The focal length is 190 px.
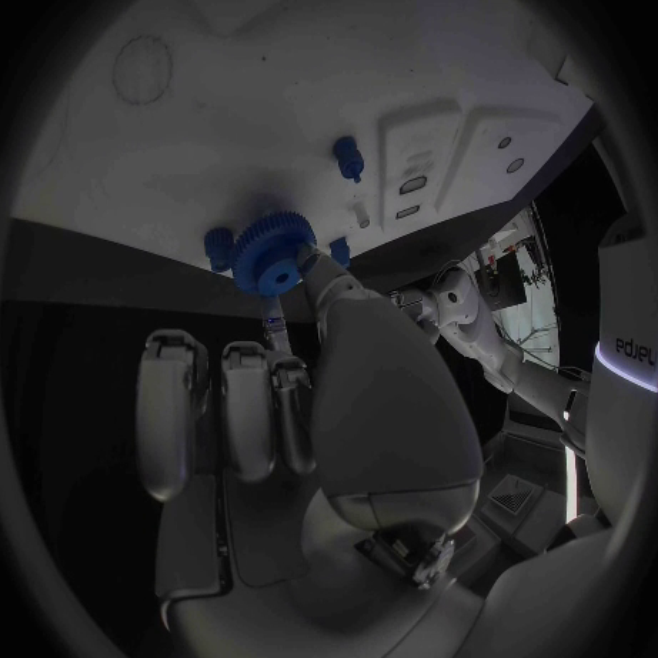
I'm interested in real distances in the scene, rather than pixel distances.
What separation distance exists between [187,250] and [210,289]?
0.258ft

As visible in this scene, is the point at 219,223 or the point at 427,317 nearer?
the point at 219,223

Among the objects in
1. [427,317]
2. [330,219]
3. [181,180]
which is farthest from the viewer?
[427,317]

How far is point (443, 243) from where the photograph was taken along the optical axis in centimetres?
31.9

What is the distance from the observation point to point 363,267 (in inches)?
12.59

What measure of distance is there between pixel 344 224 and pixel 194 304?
19.8 cm

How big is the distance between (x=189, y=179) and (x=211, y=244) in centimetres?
4.6

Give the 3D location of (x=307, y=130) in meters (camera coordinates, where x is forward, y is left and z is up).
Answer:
(0.076, 0.010, 0.080)

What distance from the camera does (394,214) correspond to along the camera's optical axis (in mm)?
165

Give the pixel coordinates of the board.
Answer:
[240,117]

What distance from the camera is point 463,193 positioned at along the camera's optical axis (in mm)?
156

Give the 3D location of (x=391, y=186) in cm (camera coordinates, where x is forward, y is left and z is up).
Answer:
(12.5, -4.8, 8.6)

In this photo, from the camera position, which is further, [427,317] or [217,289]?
[427,317]

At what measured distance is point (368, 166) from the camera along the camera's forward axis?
0.11 m

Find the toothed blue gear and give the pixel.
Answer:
(274, 259)

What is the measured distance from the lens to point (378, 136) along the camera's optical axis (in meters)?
0.09

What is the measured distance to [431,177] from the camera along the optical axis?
0.12m

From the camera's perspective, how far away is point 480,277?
1.14 metres

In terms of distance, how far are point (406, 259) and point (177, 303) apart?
37.6cm
